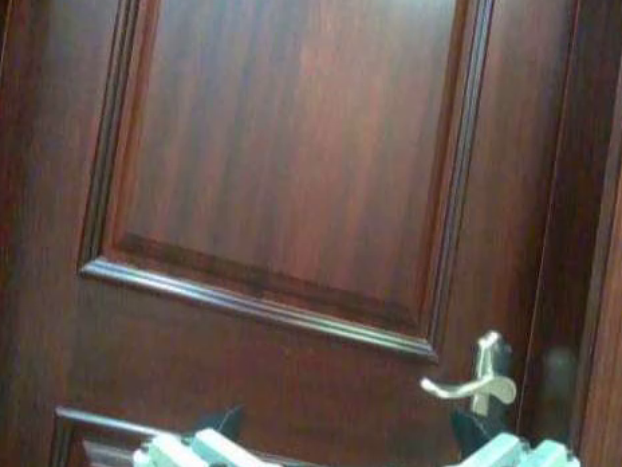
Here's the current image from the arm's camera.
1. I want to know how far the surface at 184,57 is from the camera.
55.1 centimeters
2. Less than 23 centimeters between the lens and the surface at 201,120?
No
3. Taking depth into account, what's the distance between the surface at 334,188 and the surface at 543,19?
32.4 centimeters
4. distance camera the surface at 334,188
56.1 centimeters
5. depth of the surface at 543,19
58.1 centimeters
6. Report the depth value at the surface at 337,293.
55.5 centimeters
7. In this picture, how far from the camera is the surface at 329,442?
53.8 centimeters
